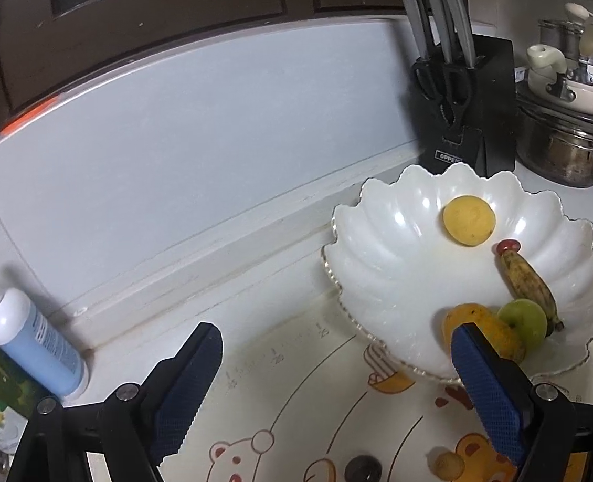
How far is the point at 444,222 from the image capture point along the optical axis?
33.8 centimetres

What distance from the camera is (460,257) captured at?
1.062 feet

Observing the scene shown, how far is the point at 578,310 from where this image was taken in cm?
21.0

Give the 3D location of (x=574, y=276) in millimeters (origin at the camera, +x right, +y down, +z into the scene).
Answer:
(280, 38, 238)

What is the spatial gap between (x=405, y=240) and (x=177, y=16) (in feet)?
1.188

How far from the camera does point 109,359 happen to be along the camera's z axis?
305 mm

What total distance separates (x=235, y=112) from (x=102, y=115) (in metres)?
0.133

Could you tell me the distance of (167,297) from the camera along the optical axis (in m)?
0.345

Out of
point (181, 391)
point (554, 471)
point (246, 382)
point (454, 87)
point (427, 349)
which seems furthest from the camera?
point (454, 87)

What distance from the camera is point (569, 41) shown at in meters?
0.294

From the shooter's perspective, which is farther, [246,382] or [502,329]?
[246,382]

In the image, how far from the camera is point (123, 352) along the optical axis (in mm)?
311

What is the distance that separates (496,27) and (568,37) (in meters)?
0.161

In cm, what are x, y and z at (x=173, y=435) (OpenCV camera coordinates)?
(-3.5, 5.3, 7.3)

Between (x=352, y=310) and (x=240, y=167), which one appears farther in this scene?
(x=240, y=167)

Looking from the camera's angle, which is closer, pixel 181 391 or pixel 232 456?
pixel 181 391

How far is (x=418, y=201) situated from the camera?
1.178 ft

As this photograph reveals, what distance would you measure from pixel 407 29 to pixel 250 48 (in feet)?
0.723

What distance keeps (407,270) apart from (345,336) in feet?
0.326

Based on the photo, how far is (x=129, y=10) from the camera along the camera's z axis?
24.2 cm

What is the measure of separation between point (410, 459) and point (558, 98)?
54.3 centimetres

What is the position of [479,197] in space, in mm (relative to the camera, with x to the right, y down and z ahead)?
(220, -53, 342)

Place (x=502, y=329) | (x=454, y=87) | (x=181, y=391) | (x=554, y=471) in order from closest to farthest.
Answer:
(x=554, y=471) → (x=181, y=391) → (x=502, y=329) → (x=454, y=87)
